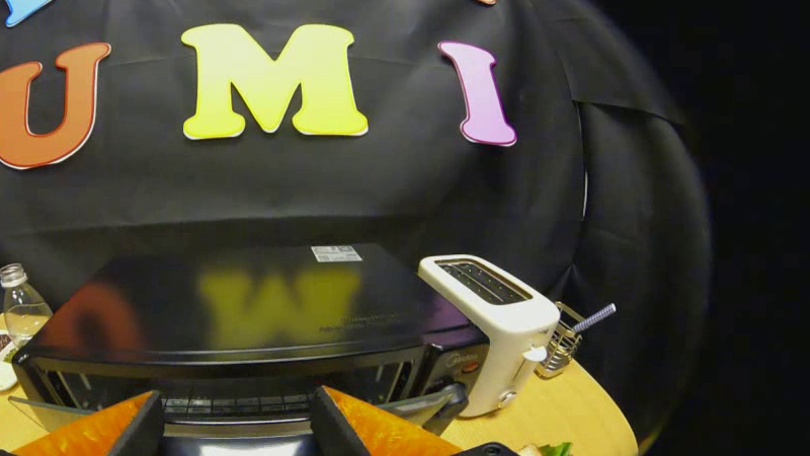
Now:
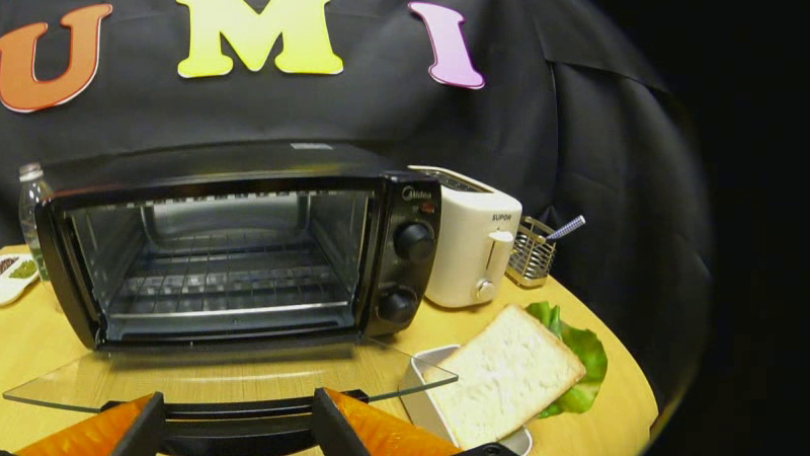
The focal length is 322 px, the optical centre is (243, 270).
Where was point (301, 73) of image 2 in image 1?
[321, 135]
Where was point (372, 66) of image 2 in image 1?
[399, 124]
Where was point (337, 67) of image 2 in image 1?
[361, 127]
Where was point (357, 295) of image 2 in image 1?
hidden
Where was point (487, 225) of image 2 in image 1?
[522, 343]
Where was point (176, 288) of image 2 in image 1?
[180, 408]
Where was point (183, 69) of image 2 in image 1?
[190, 129]
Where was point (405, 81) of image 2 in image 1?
[435, 142]
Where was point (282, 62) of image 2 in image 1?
[301, 121]
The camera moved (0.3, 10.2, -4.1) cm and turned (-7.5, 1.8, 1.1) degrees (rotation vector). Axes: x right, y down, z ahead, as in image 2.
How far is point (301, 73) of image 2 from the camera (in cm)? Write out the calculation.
Match in image 1: (321, 135)
Lens distortion: too large to triangulate
Estimated depth ≈ 53.2 cm
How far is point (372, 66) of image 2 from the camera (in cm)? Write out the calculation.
Match in image 1: (399, 124)
Lens distortion: too large to triangulate
Estimated depth ≈ 51.5 cm
